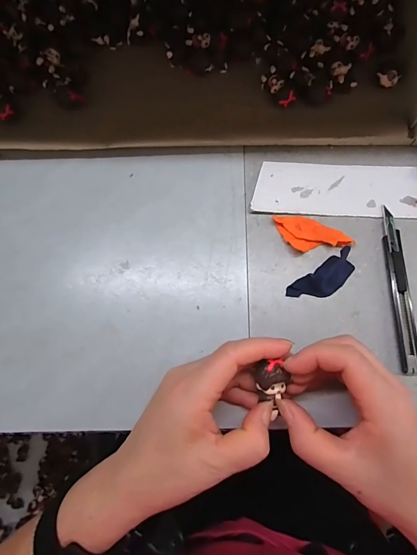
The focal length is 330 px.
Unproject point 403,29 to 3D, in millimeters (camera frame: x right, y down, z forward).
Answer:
(199, -254, 296)

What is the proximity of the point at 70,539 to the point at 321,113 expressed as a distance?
0.392 m

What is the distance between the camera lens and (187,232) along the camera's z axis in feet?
1.010

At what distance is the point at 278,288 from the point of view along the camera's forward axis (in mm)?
289

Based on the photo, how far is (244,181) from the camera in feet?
1.032

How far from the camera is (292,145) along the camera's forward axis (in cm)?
31.5

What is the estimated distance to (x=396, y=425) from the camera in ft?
0.645

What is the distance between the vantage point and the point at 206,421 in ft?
0.708

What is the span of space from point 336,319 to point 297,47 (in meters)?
0.279

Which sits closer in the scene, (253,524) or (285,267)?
(285,267)

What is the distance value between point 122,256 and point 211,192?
0.340 ft

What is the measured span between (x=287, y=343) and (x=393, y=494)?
0.105 meters

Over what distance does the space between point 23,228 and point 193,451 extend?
24.7 centimetres

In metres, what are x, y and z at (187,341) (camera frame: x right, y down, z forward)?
(-0.017, 0.052, 0.286)

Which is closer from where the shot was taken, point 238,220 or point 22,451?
point 238,220

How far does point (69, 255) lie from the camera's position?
31.2cm

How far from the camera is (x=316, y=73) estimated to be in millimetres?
306

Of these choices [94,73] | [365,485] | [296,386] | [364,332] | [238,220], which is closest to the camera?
[365,485]

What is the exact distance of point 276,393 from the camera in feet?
0.773

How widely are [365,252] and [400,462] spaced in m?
0.164

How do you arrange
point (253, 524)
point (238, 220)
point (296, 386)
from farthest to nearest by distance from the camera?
point (253, 524), point (238, 220), point (296, 386)

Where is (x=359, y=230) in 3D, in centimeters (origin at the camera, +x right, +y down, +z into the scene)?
(14.3, -4.5, 29.4)
